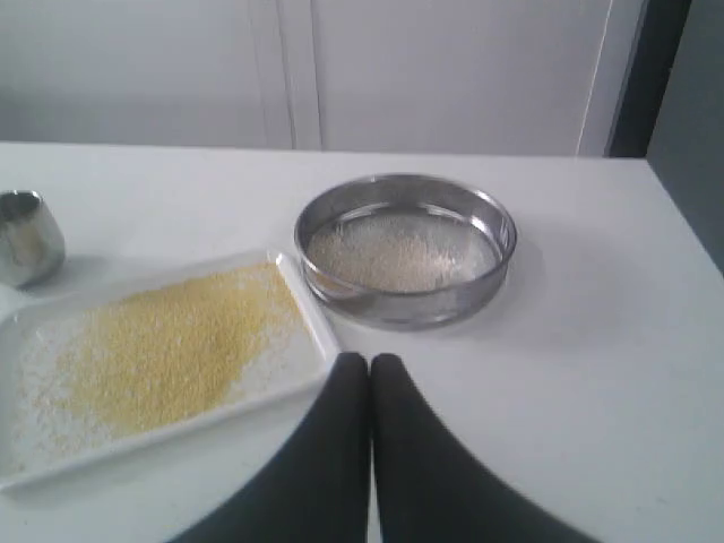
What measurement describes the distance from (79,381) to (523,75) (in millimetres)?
917

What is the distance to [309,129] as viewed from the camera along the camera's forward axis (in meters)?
1.17

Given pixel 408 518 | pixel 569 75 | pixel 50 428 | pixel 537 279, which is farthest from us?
pixel 569 75

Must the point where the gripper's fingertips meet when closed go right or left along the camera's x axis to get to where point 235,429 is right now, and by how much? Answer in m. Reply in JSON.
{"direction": "left", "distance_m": 0.092}

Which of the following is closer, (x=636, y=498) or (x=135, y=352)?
(x=636, y=498)

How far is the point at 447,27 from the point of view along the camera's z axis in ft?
3.36

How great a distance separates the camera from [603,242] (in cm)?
58.5

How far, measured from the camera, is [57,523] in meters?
0.35

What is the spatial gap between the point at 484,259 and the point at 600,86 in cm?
67.0

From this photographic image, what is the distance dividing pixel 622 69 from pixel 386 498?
1.12 meters

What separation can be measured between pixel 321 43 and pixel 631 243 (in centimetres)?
71.4

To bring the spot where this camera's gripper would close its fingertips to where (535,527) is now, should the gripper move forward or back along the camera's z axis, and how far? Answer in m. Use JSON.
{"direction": "back", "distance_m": 0.059}

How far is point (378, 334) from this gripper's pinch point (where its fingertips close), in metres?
0.36

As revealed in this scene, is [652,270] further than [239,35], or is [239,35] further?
[239,35]

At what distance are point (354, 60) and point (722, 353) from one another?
0.82 metres

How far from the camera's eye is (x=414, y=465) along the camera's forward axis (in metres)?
0.07

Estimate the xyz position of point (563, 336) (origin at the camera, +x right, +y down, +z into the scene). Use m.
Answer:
(0.173, 0.077, 0.477)

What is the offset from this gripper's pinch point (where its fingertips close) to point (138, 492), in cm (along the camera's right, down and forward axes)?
(-14.7, 12.8, 24.9)

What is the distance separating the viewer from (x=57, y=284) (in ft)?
1.78

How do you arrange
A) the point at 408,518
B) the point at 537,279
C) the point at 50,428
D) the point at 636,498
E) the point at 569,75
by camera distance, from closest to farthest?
1. the point at 408,518
2. the point at 636,498
3. the point at 50,428
4. the point at 537,279
5. the point at 569,75

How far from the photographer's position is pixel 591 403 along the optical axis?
16.56 inches

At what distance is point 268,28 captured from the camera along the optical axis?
1064 millimetres

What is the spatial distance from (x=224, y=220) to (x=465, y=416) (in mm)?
352

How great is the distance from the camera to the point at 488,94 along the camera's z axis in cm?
108.5

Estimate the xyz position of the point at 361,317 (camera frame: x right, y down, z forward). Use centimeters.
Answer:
(0.1, 6.3, 49.7)

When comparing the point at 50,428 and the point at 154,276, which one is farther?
the point at 154,276

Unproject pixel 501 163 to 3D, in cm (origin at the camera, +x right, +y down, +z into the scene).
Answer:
(18.4, -10.8, 72.5)
